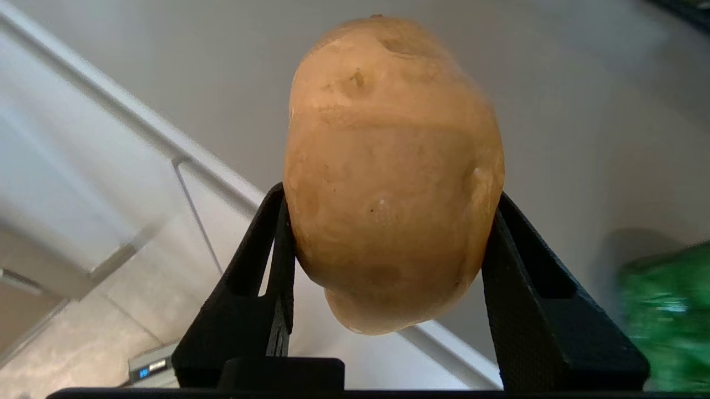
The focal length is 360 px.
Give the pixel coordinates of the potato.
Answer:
(391, 172)

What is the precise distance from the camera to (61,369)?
103.6 centimetres

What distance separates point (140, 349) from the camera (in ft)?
3.571

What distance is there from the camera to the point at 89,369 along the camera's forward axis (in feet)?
3.458

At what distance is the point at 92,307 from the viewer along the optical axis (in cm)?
108.5

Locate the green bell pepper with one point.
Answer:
[668, 316]

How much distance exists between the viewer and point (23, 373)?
3.364ft
